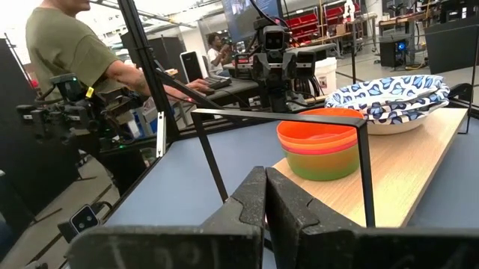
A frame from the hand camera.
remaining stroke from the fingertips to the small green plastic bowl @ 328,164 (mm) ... 172
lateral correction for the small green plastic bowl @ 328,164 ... right
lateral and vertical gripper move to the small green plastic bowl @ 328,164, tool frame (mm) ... right 94, down 78
